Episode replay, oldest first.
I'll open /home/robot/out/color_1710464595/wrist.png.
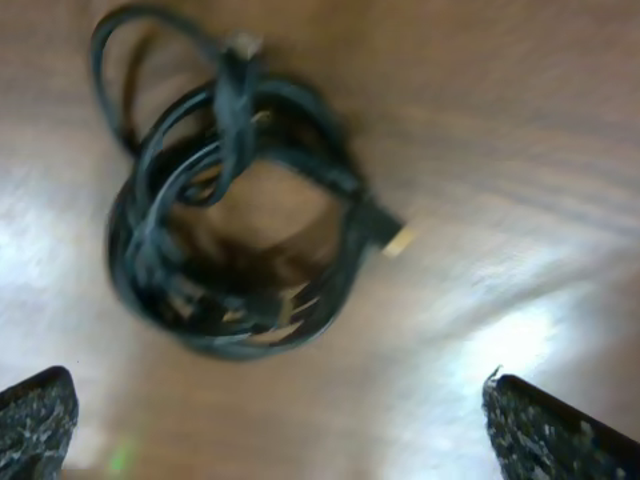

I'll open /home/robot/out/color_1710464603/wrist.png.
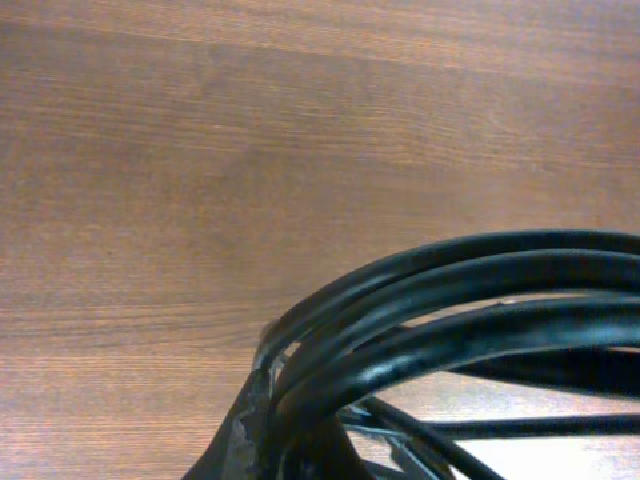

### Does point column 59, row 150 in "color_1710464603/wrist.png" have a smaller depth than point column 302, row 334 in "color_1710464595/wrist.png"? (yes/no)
No

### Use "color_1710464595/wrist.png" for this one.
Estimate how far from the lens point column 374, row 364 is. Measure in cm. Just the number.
26.6

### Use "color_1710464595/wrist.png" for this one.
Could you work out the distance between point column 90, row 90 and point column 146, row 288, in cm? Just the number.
10.2

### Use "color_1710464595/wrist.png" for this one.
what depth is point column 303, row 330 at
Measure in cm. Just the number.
24.8

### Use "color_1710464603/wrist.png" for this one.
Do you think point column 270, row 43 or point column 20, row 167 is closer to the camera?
point column 20, row 167

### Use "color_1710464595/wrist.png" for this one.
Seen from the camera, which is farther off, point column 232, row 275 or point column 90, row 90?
point column 232, row 275

